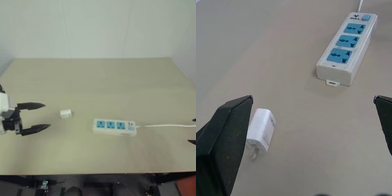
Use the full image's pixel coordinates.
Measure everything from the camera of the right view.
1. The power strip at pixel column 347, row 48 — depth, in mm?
About 310 millimetres.
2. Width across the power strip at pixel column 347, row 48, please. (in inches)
About 2.5 inches.
